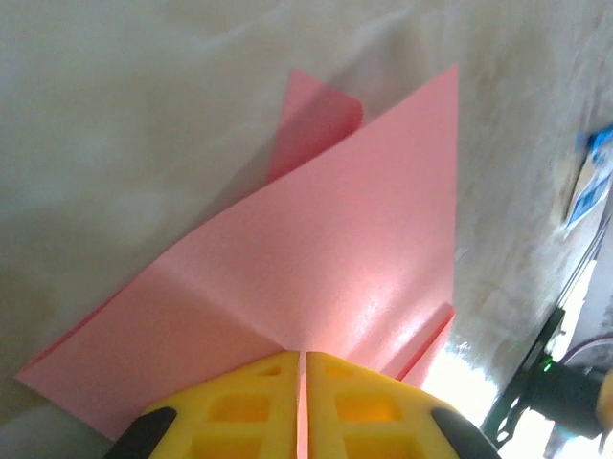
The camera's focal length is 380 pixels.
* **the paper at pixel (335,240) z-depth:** 9.1 cm
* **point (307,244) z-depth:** 8.4 cm
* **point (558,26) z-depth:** 16.2 cm
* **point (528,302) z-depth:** 29.9 cm
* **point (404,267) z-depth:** 12.2 cm
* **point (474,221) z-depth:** 15.9 cm
